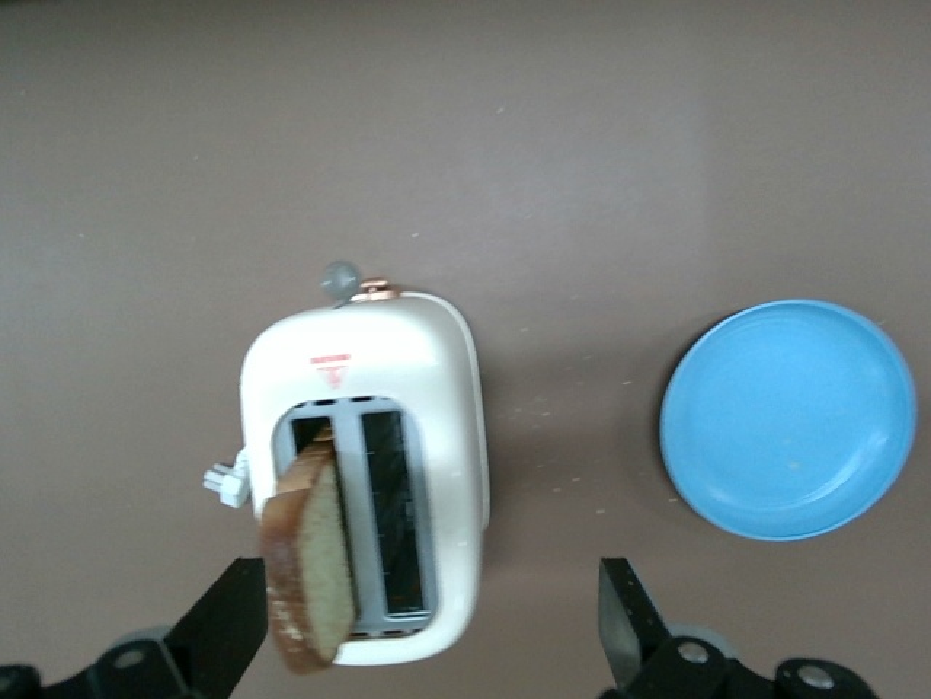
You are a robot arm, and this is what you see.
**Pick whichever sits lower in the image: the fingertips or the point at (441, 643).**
the point at (441, 643)

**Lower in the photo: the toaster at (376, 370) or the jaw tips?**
the jaw tips

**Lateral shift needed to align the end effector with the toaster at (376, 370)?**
left 43 millimetres

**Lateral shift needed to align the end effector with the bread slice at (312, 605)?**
left 68 millimetres

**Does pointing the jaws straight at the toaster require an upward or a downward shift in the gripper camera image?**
up

